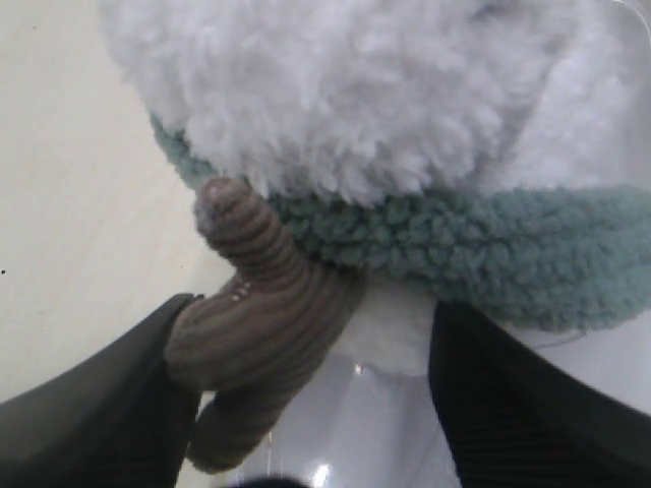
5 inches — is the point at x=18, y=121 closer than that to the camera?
Nope.
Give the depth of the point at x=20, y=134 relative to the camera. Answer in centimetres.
27.6 centimetres.
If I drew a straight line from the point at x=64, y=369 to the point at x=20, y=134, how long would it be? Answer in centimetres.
13.0 centimetres.
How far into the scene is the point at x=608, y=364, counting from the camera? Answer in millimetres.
204 millimetres.
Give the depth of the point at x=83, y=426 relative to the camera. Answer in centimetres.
6.2 centimetres.
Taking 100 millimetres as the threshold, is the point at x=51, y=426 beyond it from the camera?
Nope.
